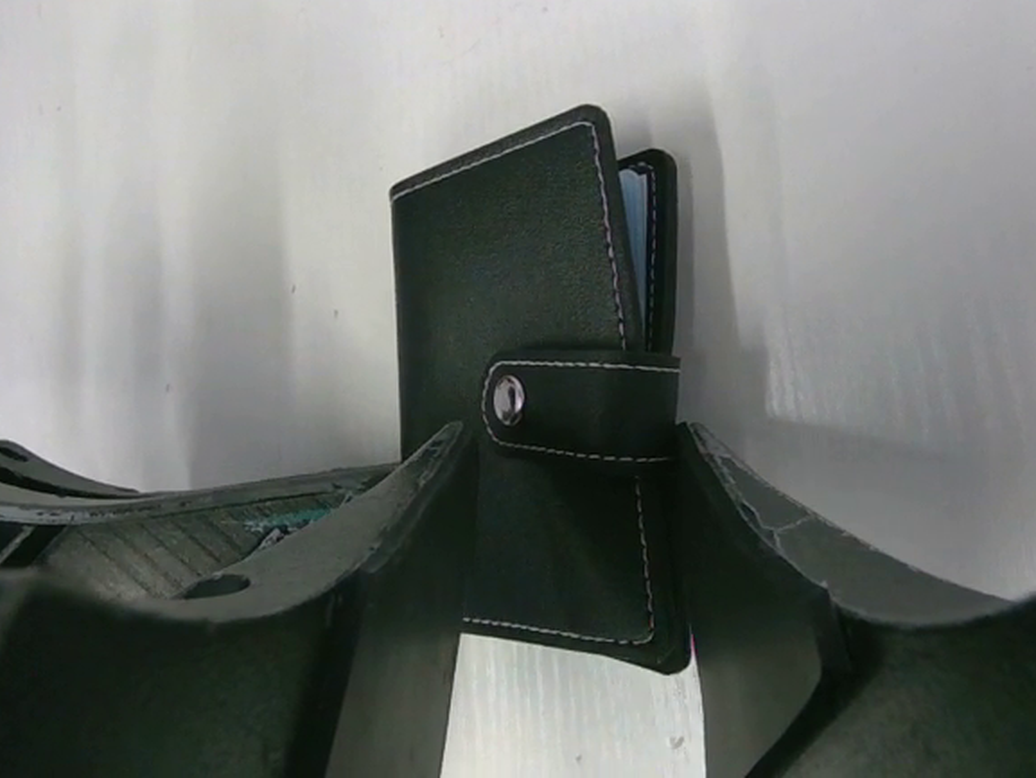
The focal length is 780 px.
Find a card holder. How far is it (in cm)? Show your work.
Pixel: (534, 239)
Opposite edges: (532, 126), (544, 643)
Span in pixels = sqrt((544 - 532)^2 + (643 - 126)^2) = 517 px
Actual span ≈ 10.6 cm
Depth = focal length * actual span / span in pixels = 780 * 10.6 / 517 = 16.0 cm
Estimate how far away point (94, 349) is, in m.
0.289
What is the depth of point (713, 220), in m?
0.162
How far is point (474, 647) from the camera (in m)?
0.190
